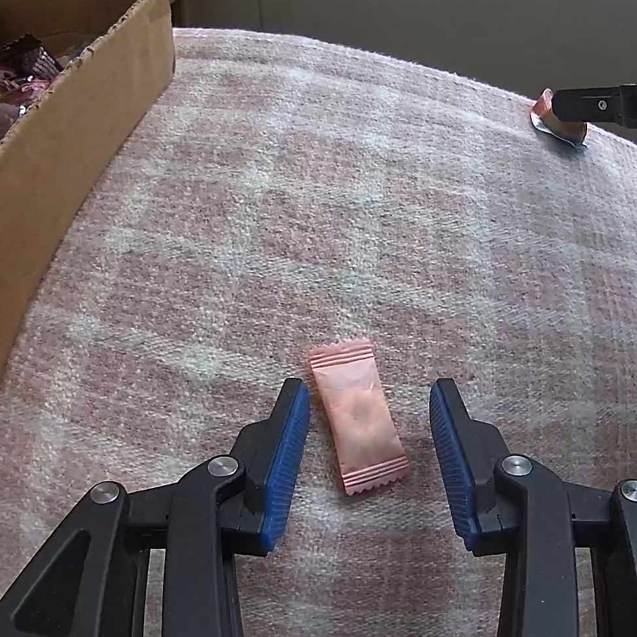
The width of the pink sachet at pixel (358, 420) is 2.0 cm.
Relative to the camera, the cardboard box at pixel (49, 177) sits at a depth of 10.6 cm.
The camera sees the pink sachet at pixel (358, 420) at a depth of 12.1 cm.
